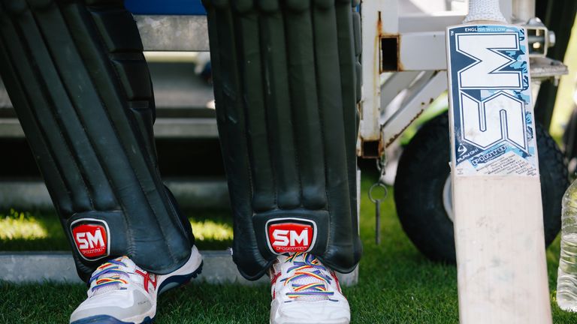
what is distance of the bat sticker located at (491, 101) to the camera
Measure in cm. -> Around 159.6 cm.
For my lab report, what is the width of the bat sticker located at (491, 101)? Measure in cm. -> Around 11.9 cm.
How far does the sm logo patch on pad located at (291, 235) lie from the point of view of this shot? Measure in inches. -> Around 65.0 in.
